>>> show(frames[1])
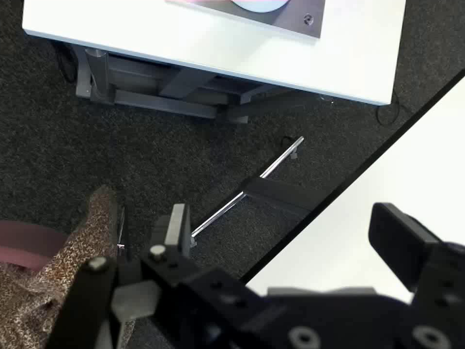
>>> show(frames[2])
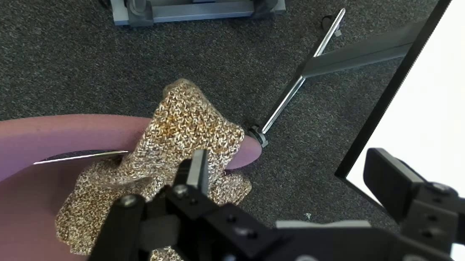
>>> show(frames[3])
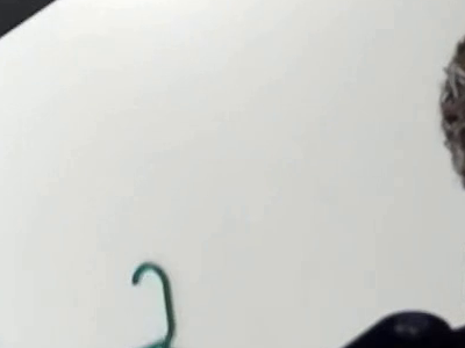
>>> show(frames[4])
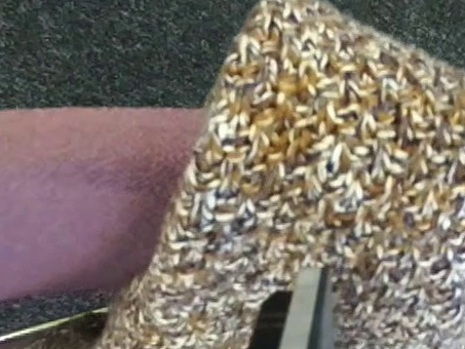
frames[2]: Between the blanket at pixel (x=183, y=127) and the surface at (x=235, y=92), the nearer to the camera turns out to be the blanket at pixel (x=183, y=127).
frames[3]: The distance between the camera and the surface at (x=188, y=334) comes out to 41.1 inches.
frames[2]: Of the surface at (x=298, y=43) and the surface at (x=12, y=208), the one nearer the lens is the surface at (x=12, y=208).
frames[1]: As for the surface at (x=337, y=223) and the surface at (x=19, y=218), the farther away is the surface at (x=19, y=218).
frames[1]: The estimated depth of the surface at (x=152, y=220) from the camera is 48.7 inches.
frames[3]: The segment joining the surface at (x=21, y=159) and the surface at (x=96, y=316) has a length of 9.6 inches.
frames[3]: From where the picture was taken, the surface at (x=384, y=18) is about 32.6 inches away.
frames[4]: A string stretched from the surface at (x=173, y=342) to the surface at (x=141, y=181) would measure 2.4 inches.
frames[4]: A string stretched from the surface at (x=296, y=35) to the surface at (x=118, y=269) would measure 3.9 inches.
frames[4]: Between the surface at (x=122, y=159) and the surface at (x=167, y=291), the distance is 1.7 inches.
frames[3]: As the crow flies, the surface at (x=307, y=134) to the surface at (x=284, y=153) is 1.5 inches.
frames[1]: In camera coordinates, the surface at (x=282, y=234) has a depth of 56.6 inches.
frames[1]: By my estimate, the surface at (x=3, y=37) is 40.1 inches from the camera.
